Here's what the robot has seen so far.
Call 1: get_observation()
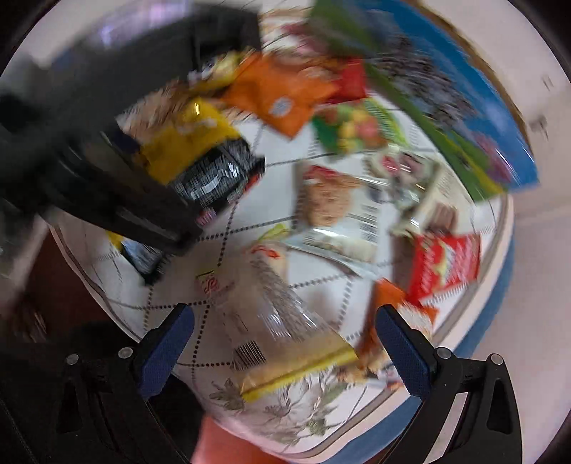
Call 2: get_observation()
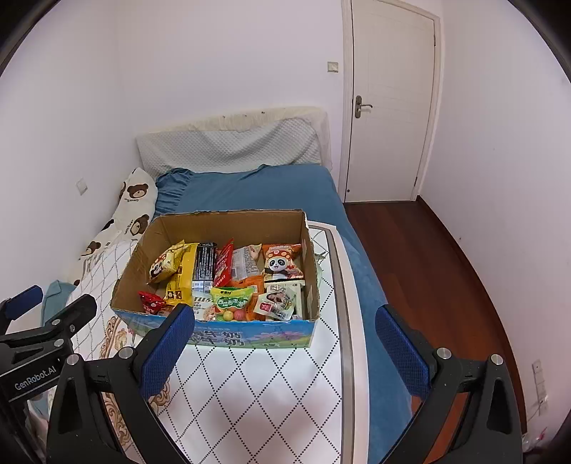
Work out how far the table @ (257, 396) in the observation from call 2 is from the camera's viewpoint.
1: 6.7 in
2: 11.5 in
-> 2
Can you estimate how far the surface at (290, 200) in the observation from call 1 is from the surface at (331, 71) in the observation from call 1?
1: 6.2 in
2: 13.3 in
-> 1
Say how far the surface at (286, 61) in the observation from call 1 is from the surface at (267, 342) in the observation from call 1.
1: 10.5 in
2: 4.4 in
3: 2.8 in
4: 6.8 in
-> 1
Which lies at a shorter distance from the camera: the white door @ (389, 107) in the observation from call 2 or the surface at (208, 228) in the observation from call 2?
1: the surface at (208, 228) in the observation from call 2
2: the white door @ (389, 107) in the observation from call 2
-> 1
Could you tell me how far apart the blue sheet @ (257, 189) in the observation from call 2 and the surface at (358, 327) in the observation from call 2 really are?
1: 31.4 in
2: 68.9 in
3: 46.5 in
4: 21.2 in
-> 3
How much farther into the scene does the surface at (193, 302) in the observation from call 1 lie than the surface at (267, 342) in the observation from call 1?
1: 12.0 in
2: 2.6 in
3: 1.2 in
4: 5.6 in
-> 3
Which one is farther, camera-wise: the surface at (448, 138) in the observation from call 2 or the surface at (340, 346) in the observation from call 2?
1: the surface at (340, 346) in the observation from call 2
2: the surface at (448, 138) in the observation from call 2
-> 2
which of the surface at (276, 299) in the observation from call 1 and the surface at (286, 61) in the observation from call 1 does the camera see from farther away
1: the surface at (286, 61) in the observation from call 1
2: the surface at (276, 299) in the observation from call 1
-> 1
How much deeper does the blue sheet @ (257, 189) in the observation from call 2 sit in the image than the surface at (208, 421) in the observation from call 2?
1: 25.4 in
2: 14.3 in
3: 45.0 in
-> 3
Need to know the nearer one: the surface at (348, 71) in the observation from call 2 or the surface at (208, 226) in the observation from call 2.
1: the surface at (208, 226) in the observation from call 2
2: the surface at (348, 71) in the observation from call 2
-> 1
